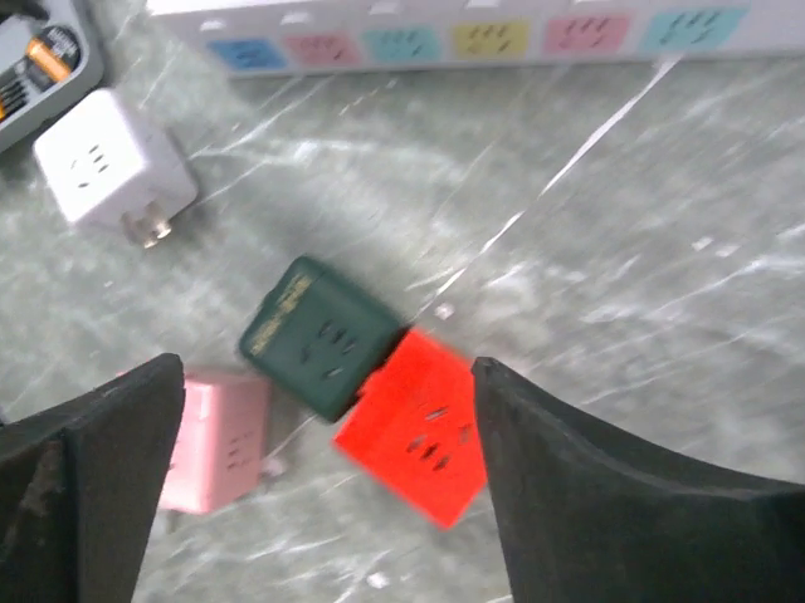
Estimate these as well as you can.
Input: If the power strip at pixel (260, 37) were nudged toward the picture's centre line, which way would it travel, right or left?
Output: right
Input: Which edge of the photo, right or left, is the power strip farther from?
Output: right
